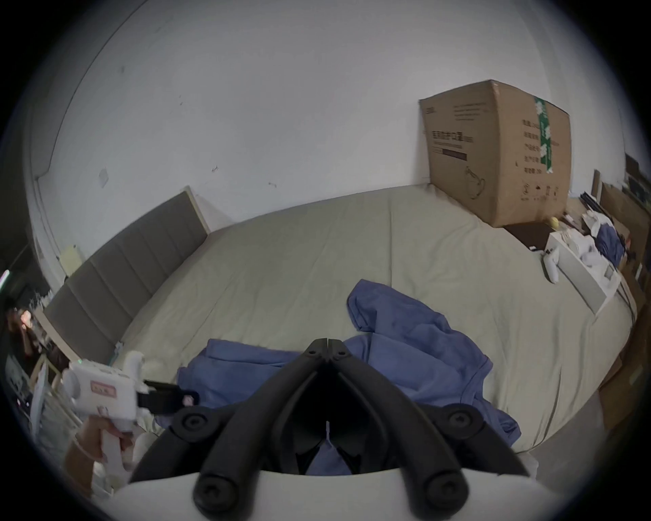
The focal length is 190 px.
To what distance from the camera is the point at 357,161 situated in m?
0.963

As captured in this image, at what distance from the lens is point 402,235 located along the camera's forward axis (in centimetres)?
57.2

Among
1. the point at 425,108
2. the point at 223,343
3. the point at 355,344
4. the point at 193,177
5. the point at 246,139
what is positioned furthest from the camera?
the point at 193,177

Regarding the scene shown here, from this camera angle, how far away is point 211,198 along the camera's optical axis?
3.593 ft

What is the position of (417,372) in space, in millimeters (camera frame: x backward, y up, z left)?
(-238, -168, -139)

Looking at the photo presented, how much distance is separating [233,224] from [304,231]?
2.251ft

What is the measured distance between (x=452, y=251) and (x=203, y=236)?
1369 mm

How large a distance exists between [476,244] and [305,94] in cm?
102.9

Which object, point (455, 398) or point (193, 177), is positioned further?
point (193, 177)

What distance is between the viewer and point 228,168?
987mm

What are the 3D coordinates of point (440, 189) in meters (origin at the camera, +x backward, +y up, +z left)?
(-0.868, 0.384, -0.616)

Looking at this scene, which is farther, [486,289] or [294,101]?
[294,101]

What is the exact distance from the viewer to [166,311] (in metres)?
0.544

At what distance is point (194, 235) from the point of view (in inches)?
41.56

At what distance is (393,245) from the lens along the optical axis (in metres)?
0.540

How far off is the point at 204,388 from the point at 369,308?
367 millimetres

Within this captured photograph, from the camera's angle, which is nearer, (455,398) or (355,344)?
(455,398)

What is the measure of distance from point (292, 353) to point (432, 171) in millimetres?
1115

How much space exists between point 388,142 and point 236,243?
954 millimetres

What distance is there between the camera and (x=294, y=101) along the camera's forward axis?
0.778 meters

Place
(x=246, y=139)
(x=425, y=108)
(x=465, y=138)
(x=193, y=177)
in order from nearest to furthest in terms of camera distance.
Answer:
(x=465, y=138)
(x=425, y=108)
(x=246, y=139)
(x=193, y=177)

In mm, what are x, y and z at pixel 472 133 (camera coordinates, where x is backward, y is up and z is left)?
(-451, 452, -524)

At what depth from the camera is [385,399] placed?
0.055m
